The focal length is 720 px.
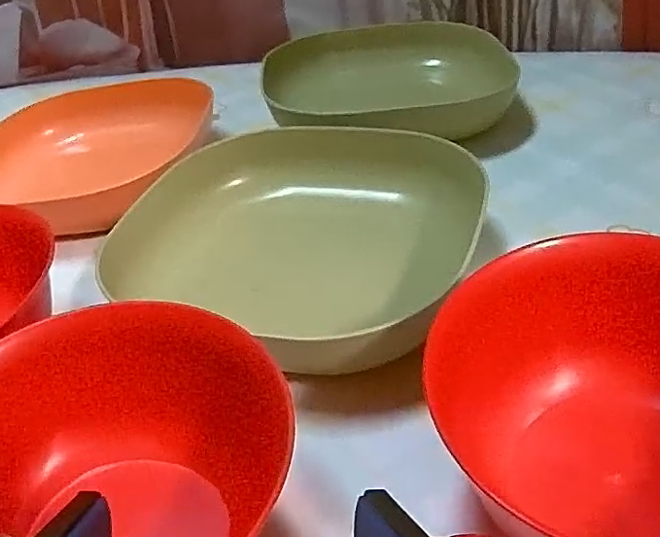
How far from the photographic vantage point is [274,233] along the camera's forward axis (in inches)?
12.75

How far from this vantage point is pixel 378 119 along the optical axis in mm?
361

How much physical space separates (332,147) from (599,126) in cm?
16.8

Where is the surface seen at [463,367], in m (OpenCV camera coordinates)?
(0.038, 0.027, 0.199)

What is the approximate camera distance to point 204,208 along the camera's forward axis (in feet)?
1.101

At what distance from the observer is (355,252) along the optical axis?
12.22 inches

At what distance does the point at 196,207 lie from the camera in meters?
0.333

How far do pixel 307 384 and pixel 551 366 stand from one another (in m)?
0.084

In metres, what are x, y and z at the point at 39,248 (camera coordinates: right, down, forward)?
(-0.114, -0.009, 0.268)

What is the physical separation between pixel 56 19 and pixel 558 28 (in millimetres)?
463

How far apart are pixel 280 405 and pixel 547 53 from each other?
0.439 m

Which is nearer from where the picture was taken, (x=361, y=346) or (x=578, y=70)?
(x=361, y=346)

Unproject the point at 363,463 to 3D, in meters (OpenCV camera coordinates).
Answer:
(0.011, 0.061, 0.220)

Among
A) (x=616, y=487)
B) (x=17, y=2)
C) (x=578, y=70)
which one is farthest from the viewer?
(x=17, y=2)

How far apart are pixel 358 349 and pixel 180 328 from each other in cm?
5.8

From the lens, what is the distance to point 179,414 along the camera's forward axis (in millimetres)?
214

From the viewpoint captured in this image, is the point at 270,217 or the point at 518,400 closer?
the point at 518,400

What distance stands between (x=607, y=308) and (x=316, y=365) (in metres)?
0.099

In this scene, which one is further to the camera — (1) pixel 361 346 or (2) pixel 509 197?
(2) pixel 509 197

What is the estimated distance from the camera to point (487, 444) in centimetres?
20.5

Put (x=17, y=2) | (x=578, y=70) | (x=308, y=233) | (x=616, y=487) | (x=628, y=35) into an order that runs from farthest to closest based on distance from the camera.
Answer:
(x=17, y=2) → (x=628, y=35) → (x=578, y=70) → (x=308, y=233) → (x=616, y=487)

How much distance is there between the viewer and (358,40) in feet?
1.576

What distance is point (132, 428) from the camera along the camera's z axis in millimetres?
219
